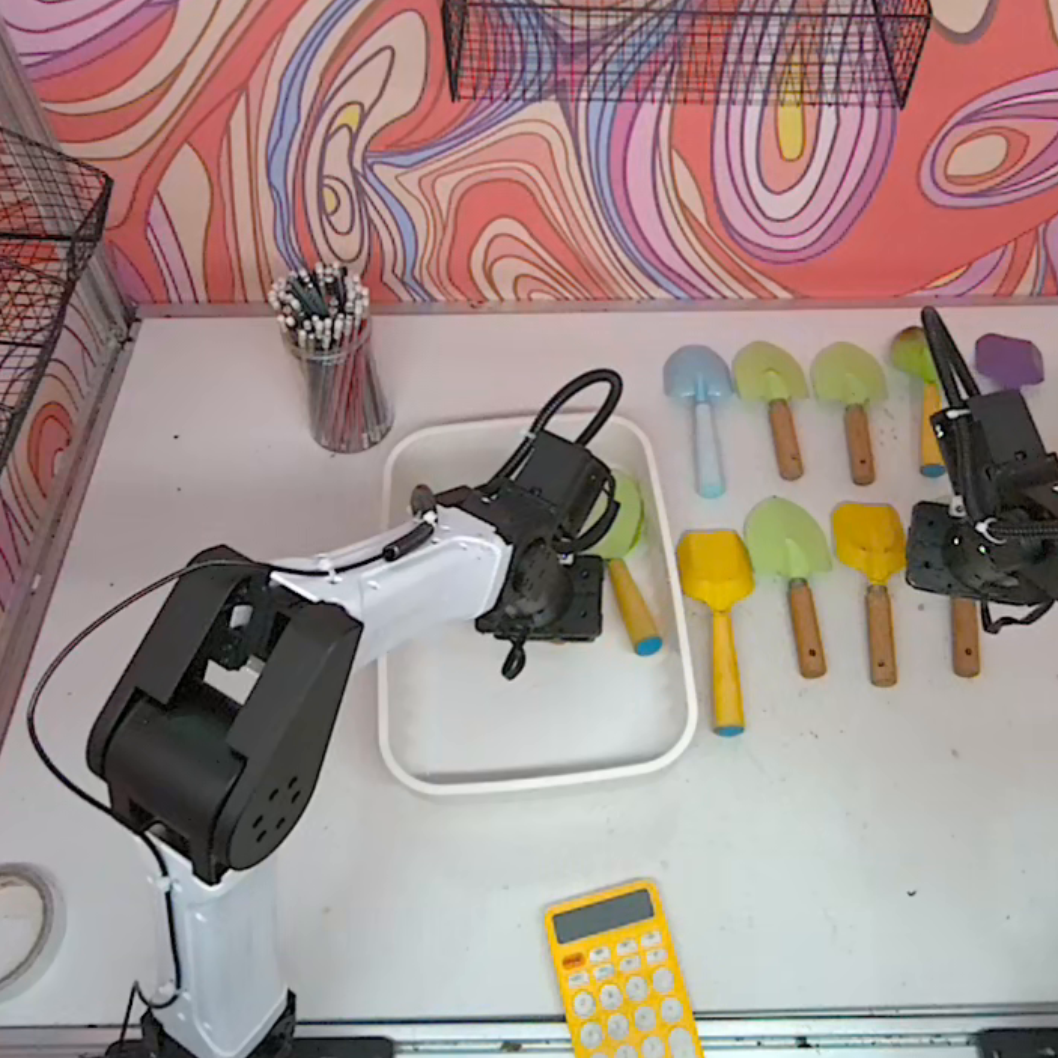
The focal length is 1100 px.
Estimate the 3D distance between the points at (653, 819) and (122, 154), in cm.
81.0
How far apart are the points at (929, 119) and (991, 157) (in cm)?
8.2
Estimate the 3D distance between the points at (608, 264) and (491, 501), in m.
0.549
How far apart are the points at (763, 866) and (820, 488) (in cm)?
36.8
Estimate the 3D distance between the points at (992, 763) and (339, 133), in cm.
83.4
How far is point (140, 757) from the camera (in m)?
0.511
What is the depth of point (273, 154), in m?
1.117
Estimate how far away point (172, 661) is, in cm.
52.0
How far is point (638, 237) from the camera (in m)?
1.203
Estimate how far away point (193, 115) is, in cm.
107.5
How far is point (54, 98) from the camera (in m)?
1.049
